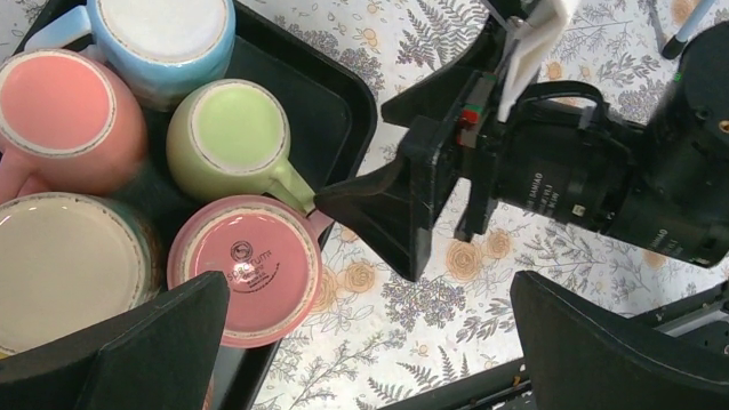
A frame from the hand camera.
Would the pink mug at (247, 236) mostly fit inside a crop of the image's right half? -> No
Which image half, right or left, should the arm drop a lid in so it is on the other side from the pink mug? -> Right
